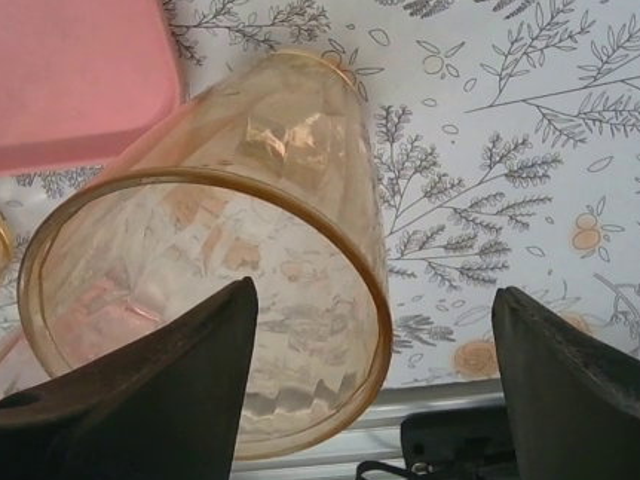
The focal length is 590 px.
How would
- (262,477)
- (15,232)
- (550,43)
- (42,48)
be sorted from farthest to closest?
1. (262,477)
2. (15,232)
3. (42,48)
4. (550,43)

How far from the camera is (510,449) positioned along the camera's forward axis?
0.336 meters

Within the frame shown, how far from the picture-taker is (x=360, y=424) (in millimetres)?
350

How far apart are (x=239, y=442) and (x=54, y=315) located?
0.177 feet

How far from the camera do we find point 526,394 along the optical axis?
0.371 ft

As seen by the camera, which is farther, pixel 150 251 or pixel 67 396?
pixel 150 251

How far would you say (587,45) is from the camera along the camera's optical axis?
220mm

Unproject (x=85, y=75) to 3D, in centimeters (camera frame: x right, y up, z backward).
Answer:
(-9.6, 6.8, -24.8)

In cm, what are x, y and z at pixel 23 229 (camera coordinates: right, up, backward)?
(-14.3, 0.5, -29.7)

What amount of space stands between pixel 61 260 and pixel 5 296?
21.4cm

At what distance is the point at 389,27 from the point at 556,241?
0.128m

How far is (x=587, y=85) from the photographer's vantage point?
0.229 meters

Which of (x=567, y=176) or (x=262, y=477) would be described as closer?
(x=567, y=176)

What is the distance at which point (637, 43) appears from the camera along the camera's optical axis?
8.57 inches

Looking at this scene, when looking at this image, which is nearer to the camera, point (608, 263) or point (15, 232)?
point (608, 263)

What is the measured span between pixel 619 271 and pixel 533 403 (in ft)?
0.650

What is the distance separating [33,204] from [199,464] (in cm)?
22.1

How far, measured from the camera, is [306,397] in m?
0.154

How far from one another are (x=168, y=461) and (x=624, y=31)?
0.221 metres

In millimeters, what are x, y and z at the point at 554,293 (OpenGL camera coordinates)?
(118, -27, -285)

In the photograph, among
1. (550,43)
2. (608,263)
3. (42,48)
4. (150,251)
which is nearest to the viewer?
(150,251)

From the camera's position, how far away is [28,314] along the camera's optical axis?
0.136 m

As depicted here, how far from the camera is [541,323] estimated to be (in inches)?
4.32
